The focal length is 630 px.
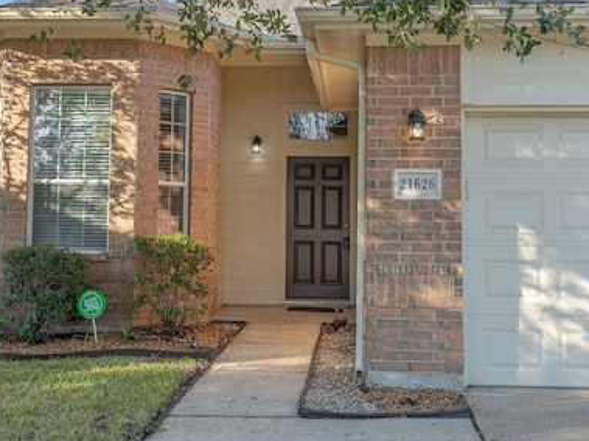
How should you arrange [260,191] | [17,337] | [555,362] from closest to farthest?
[555,362] → [17,337] → [260,191]

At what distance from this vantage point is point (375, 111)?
5.11 metres

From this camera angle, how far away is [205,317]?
25.5ft

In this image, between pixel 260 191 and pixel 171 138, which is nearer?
pixel 171 138

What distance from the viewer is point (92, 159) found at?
23.9ft

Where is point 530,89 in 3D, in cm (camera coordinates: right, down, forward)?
(190, -106, 500)

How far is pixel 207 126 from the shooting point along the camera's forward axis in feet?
26.4

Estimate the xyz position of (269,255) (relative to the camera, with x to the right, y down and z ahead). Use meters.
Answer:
(-0.37, 0.52, 9.46)

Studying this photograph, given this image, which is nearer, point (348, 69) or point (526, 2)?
point (526, 2)

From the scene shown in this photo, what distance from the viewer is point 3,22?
6.95 meters

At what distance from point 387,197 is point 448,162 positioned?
564 millimetres

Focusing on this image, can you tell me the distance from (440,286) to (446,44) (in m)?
1.95

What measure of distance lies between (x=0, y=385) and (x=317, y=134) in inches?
226

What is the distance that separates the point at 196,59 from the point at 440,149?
3.90 metres

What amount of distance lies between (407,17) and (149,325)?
4752 millimetres

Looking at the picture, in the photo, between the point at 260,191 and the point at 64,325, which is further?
the point at 260,191

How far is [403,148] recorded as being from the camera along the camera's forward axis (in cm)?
509

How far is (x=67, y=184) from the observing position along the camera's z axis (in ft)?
23.9

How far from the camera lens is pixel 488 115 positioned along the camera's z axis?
515 centimetres

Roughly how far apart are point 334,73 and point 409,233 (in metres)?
2.18

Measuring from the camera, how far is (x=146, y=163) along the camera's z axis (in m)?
7.34

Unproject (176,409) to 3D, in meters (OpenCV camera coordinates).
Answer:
(-0.86, 1.37, 4.68)

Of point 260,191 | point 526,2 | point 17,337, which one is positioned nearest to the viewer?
point 526,2
